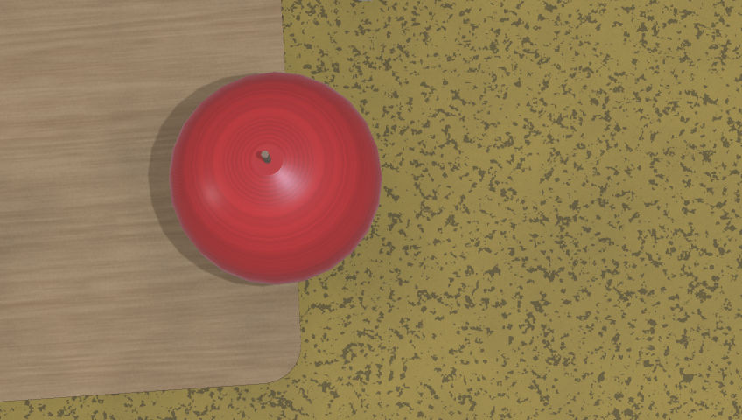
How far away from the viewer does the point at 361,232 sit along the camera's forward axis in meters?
1.079

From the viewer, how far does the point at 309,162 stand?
3.465 ft

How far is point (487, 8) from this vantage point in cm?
113.2

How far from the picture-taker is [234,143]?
105.8cm

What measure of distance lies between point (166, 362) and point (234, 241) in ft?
0.240

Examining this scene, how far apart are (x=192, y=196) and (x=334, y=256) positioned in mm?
54

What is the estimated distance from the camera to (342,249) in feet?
3.527

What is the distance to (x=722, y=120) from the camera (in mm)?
1121

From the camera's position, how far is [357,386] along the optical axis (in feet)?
3.645

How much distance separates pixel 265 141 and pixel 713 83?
17.6 centimetres

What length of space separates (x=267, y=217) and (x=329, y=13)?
0.111 m

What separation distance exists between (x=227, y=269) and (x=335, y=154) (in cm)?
5.8

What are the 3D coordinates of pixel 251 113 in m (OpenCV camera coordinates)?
(-0.041, -0.033, 1.062)

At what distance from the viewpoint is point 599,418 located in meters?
1.104

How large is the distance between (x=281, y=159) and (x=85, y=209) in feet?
0.340

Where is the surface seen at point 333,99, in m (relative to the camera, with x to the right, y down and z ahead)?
(-0.013, -0.039, 1.075)

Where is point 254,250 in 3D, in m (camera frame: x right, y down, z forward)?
(-0.040, 0.014, 1.063)

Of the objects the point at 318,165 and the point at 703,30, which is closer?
the point at 318,165

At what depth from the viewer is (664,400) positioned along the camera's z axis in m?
1.104
